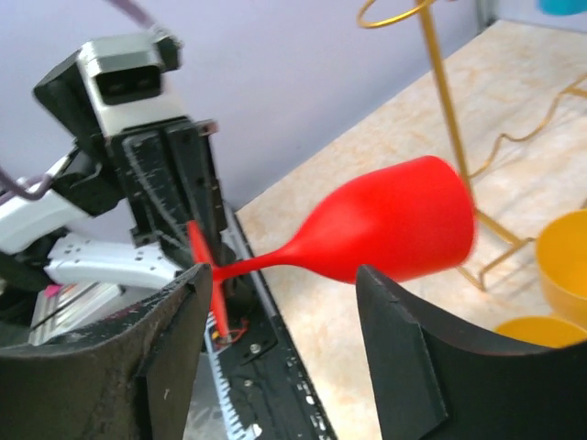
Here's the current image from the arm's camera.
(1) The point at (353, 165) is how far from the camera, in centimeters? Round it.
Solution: about 70 cm
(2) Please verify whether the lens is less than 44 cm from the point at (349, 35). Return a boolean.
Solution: false
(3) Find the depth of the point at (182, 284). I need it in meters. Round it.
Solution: about 0.12 m
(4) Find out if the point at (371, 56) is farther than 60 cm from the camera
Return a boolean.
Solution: true
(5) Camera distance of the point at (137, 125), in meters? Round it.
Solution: about 0.25 m
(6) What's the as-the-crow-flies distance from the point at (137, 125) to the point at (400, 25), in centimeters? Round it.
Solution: about 70 cm
